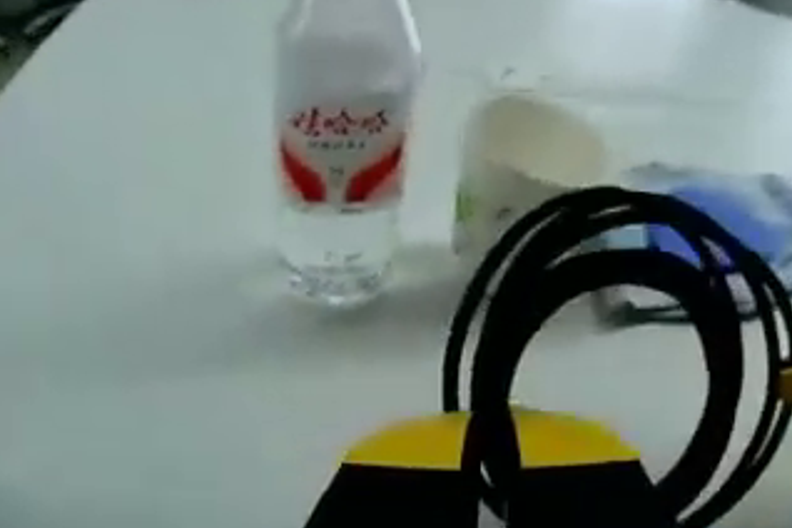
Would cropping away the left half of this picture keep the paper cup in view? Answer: yes
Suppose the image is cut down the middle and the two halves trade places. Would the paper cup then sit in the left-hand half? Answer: yes
